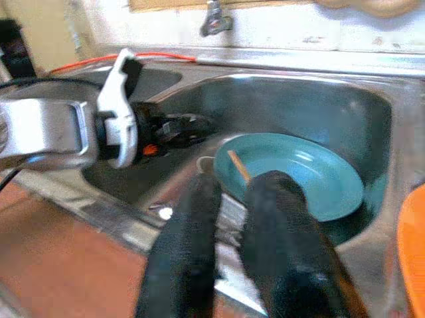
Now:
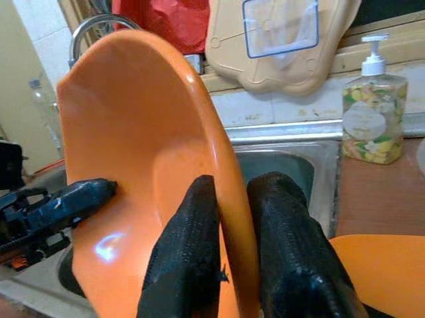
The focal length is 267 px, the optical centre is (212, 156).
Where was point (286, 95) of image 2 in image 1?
[365, 15]
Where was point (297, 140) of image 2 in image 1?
[365, 73]
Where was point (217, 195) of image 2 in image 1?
moved
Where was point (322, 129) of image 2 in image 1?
[401, 64]
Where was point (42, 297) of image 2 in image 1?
[62, 190]
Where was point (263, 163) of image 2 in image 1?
[319, 94]
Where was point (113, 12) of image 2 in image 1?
out of view
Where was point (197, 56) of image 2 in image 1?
out of view
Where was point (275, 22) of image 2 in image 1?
out of view
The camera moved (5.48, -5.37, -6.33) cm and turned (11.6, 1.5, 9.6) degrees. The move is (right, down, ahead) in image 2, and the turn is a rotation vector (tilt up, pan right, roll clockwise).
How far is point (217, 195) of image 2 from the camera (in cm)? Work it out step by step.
Same point in image 1: it moved, so can't triangulate
Depth by eye: about 7.7 cm
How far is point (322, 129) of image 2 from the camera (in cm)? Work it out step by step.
Same point in image 1: (401, 64)
Lens distortion: small
Without the rotation = (401, 64) rotated by (-11.6, -1.5, -9.6) degrees = (368, 95)
Disparity in x = 368 - 322 = 46 px
Pixels from centre = 368 - 212 = 156 px
Depth = (focal length * move right - pixels from centre * move ahead) / disparity = (267 * 5.48 - 156 * (-6.33)) / 46 = (1463.16 - (-987.48)) / 46 = 2450.64 / 46 = 53.3 cm
